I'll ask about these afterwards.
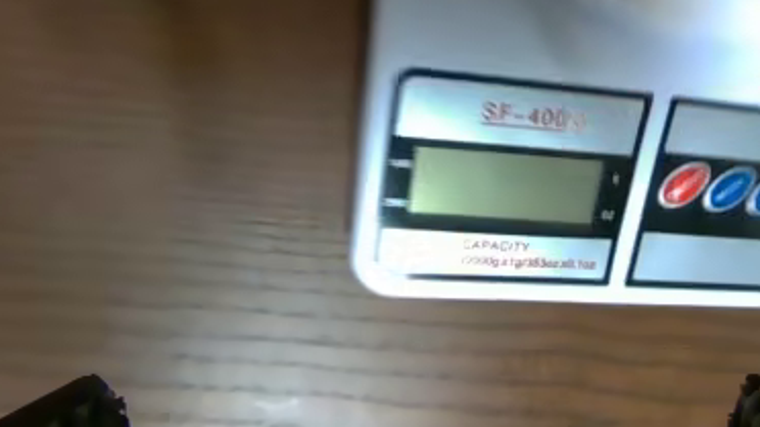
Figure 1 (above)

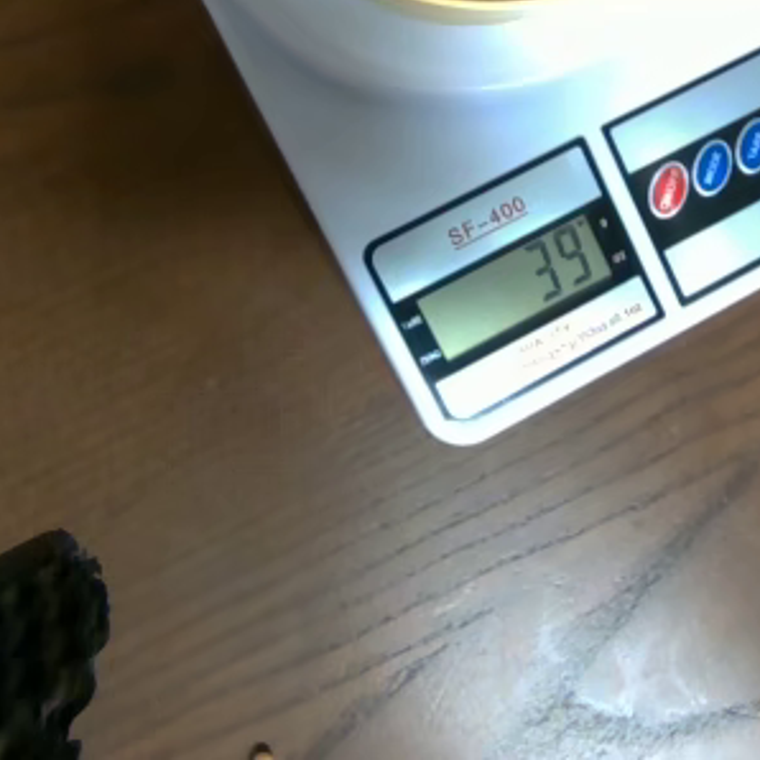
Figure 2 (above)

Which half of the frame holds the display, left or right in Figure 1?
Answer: right
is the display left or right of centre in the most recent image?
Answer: right
